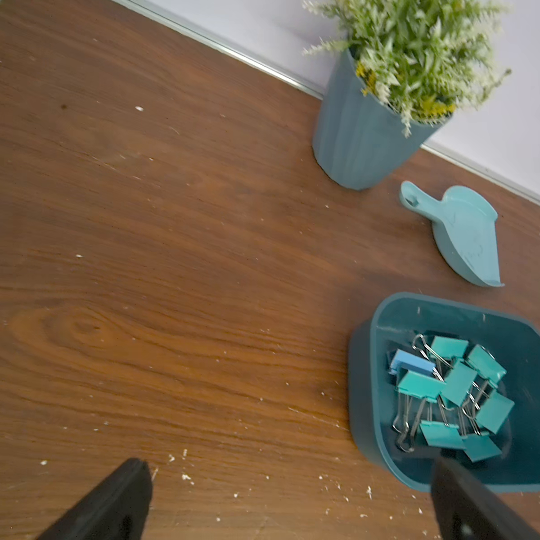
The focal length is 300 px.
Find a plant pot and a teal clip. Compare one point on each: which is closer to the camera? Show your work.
Plant pot: pixel (362, 147), depth ~ 33.8 cm
Teal clip: pixel (479, 358), depth ~ 37.9 cm
Comparison: 33.8 < 37.9
Closer: plant pot
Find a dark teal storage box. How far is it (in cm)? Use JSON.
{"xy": [533, 465], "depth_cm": 32.8}
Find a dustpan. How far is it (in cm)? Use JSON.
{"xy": [461, 216], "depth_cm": 46.9}
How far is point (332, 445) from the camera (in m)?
0.30
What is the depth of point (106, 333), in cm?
26.4
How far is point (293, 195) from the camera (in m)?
0.38
